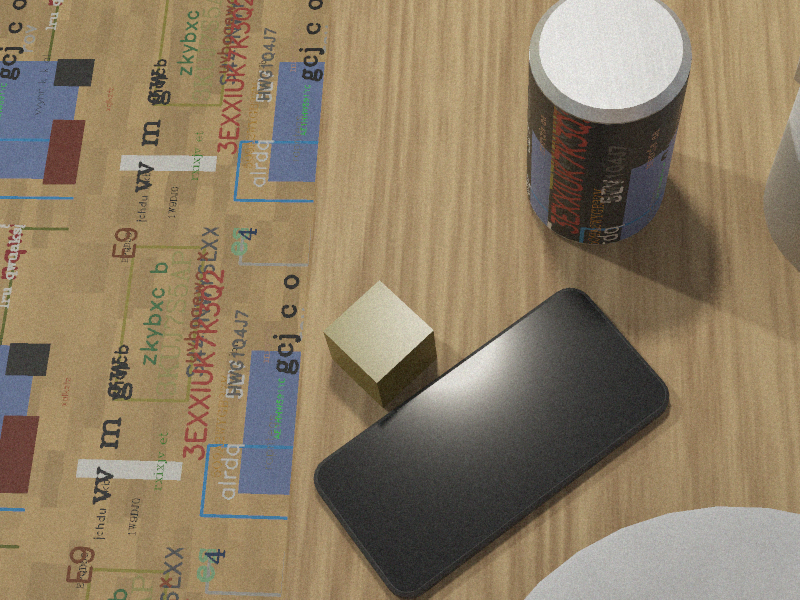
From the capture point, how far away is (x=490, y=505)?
24.63 inches

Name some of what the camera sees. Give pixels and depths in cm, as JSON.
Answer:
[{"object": "can", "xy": [603, 115], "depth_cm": 57.0}, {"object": "block", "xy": [381, 344], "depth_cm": 63.0}]

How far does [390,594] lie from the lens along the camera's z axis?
2.040 ft

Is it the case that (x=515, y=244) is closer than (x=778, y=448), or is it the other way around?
(x=778, y=448)

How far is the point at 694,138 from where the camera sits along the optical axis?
2.292ft

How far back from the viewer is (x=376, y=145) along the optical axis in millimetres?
710

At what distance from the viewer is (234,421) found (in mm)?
1332

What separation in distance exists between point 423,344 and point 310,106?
86.0 cm

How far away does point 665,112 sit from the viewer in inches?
22.77

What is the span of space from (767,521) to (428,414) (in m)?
0.15

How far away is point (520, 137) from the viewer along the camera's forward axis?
70.6 centimetres

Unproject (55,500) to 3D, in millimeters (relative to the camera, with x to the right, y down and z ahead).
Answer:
(-317, 184, 1315)

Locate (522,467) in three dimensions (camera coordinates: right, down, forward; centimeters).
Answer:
(5.4, 7.4, 63.1)

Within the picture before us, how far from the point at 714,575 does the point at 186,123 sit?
0.97 m

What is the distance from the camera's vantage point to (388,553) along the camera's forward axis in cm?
62.1

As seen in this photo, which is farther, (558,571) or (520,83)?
(520,83)

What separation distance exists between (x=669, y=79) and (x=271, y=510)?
0.81 meters

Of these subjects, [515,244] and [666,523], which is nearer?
[666,523]
